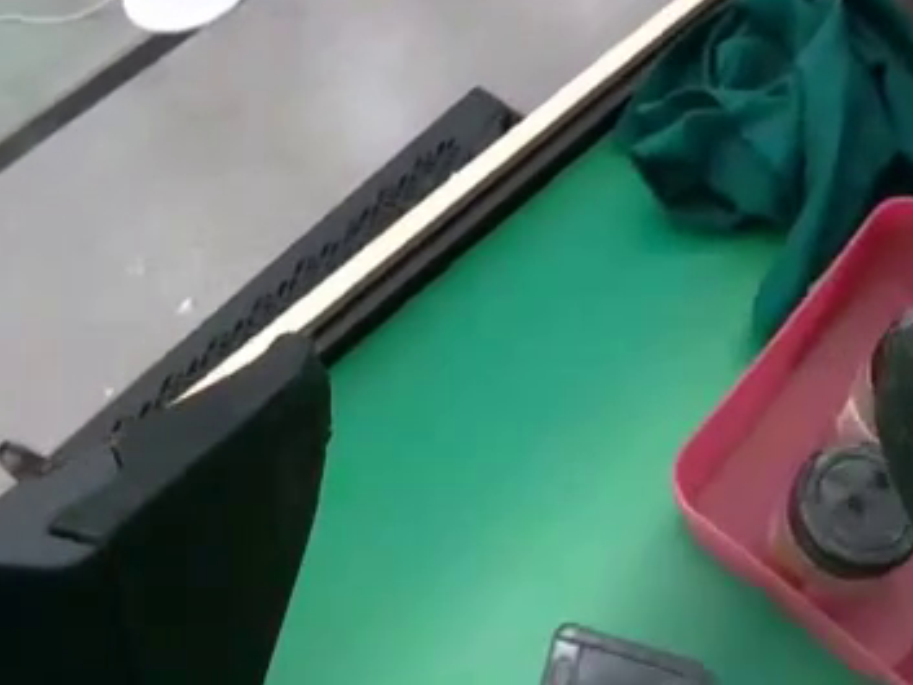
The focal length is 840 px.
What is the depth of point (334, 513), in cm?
41.2
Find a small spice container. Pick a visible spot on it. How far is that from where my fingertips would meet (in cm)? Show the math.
Where the fingertips would meet: at (603, 379), depth ≈ 11.0 cm
Small spice container: at (841, 533), depth ≈ 28.4 cm
Forward = object depth - fingertip depth = 28.4 - 11.0 = 17.4 cm
Right of the fingertips ≈ 9.8 cm
Down from the fingertips ≈ 8.3 cm
Distance = √(forward² + right² + down²) = √(17.4² + 9.8² + 8.3²) = 21.6 cm
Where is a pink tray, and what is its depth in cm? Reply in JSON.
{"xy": [893, 629], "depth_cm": 35.9}
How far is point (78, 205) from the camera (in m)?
1.650
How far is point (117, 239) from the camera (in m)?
1.594
